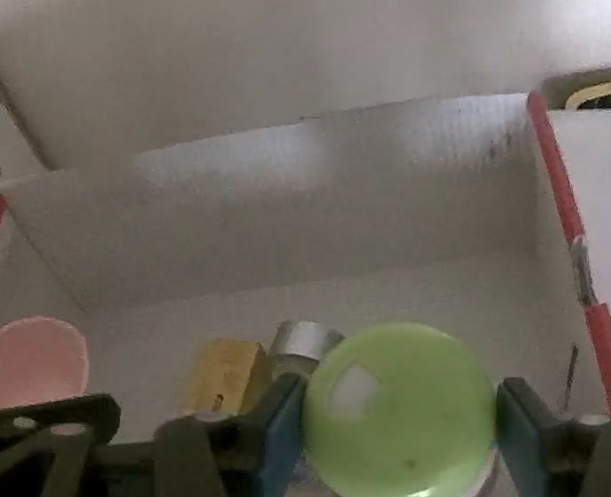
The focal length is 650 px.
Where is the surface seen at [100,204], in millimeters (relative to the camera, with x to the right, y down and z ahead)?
(-108, -22, 334)

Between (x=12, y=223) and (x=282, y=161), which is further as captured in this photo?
(x=12, y=223)

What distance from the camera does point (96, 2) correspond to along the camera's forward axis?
1091mm

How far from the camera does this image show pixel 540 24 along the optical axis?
1085mm

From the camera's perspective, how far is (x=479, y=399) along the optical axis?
0.13 meters

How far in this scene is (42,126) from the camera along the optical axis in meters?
1.30

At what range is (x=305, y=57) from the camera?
117.2cm

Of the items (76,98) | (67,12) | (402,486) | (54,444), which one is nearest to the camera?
(54,444)

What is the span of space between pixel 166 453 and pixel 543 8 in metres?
1.16

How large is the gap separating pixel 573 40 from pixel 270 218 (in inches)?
38.97

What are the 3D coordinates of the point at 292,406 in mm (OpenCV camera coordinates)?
(-3, 30, 124)

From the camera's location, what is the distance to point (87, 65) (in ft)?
3.91

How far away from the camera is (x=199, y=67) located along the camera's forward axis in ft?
3.92

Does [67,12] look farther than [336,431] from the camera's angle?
Yes

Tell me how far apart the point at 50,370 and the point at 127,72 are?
106.4cm

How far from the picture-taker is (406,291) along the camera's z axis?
352 millimetres

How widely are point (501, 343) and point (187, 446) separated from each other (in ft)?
0.83

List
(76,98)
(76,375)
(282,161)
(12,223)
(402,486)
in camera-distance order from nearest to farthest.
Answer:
(402,486) → (76,375) → (282,161) → (12,223) → (76,98)

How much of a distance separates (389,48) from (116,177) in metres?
0.92

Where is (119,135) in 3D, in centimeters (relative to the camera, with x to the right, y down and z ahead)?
(-38.8, -23.0, 131.9)

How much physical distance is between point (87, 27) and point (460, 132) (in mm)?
1030

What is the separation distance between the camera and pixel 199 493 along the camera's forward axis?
3.04 inches
